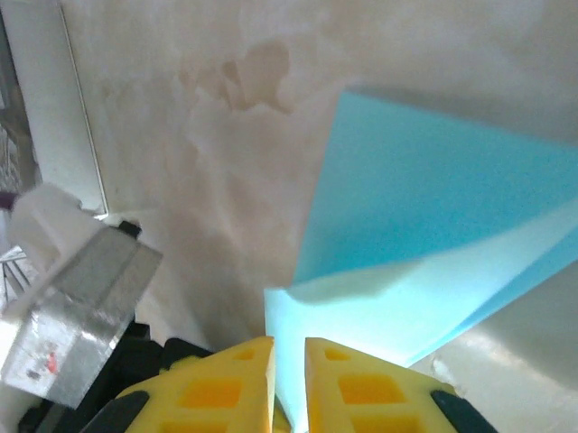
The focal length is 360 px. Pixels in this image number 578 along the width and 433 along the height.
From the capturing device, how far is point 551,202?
8.5cm

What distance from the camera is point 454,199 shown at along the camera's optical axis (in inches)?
3.96

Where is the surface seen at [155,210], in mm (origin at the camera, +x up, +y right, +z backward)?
(6, -82, -219)

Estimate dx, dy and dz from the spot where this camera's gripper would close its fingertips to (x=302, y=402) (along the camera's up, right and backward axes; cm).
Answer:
(-4.4, 0.5, -6.0)

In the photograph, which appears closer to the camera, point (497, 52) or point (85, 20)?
point (497, 52)

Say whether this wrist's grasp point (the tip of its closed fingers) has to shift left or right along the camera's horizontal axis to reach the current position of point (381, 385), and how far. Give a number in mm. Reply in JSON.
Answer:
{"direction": "right", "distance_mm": 18}

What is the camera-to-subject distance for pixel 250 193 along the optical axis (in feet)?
0.521

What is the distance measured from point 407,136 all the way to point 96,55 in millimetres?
235

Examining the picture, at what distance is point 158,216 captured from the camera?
0.714 ft

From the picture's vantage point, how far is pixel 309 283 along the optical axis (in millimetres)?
143

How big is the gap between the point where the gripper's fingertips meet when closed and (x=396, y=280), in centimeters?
4.4

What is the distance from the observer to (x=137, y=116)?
0.217 meters

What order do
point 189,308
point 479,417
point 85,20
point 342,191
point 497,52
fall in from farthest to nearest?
point 85,20 → point 189,308 → point 342,191 → point 497,52 → point 479,417

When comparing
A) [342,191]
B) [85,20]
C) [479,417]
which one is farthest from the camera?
[85,20]

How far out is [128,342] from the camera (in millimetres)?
157

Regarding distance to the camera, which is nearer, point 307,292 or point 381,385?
point 381,385

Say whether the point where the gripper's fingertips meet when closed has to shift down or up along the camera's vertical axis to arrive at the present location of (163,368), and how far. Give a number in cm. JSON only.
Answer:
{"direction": "down", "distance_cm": 2.8}

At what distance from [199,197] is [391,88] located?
11.4cm

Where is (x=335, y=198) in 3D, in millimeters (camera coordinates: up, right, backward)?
(8, 17, -129)

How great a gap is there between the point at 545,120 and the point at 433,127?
0.027 metres

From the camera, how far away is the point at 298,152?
0.137 meters

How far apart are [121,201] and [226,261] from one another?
0.117 m

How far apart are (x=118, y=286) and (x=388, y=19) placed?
0.114 meters

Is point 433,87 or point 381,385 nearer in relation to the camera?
point 381,385

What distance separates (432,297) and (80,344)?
0.105m

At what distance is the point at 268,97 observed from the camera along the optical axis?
14.3 cm

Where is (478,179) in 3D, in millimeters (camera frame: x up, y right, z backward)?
(11, 51, -96)
